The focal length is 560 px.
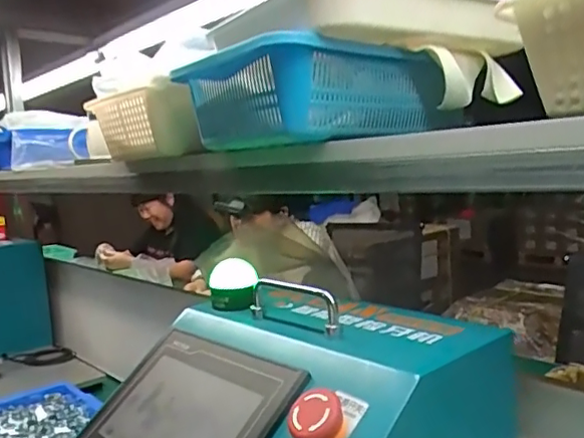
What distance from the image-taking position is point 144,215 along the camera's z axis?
8.295ft

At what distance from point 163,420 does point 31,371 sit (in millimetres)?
905

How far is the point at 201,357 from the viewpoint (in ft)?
1.69

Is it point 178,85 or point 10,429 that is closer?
point 178,85

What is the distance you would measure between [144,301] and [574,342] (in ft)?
3.46

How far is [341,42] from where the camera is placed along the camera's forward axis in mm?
515

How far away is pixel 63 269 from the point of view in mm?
1308

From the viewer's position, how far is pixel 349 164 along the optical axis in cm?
50.9

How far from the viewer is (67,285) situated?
4.336 feet

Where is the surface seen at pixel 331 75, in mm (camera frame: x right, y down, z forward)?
(37, -133, 521)

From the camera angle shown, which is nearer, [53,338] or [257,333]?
[257,333]

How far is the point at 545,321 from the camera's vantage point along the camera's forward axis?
8.551 ft

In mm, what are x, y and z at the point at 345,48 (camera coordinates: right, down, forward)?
(50, -157, 518)

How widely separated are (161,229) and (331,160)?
218.8 cm

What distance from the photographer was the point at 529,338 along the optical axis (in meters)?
2.54

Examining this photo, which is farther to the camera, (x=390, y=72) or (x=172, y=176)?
(x=172, y=176)

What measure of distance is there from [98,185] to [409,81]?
58.2 centimetres

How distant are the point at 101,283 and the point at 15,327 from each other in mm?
408

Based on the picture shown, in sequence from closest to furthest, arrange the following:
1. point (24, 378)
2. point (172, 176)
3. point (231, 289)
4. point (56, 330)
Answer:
1. point (231, 289)
2. point (172, 176)
3. point (24, 378)
4. point (56, 330)

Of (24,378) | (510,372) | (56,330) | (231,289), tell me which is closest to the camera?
(510,372)

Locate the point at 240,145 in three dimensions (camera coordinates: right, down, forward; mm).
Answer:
(-57, -81, 614)

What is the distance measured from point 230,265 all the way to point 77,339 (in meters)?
0.88

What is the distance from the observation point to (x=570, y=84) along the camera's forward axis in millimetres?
383
